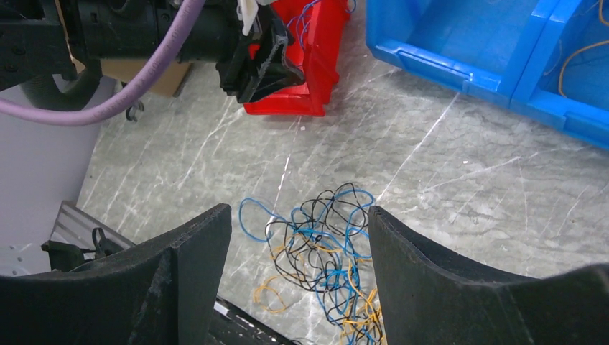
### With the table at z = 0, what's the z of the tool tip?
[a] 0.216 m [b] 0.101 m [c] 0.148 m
a

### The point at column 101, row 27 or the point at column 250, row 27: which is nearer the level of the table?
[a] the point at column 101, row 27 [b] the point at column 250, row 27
b

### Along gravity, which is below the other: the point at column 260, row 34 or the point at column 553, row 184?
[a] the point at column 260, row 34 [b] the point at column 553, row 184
b

